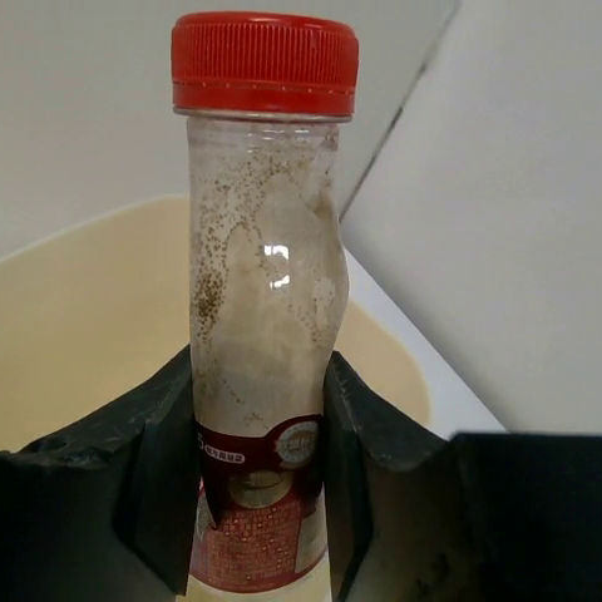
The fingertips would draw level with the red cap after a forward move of 0.9 centimeters.
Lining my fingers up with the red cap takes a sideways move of 0.3 centimeters to the left.
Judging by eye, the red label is 12.5 centimeters from the camera.
